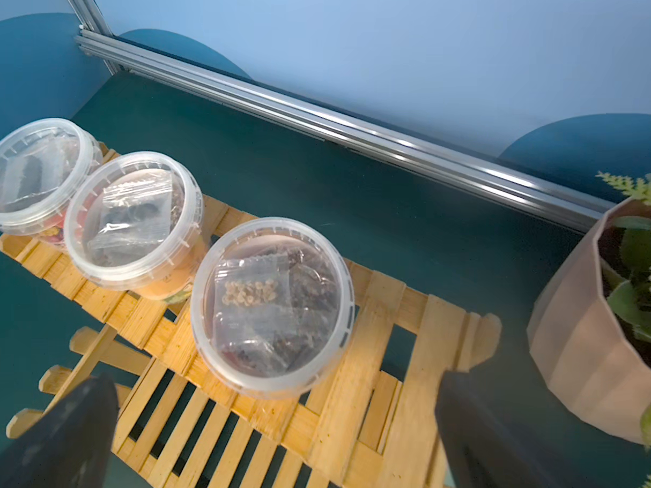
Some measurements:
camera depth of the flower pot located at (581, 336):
32 cm
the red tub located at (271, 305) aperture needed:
7 cm
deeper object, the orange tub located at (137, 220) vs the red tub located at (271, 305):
the orange tub
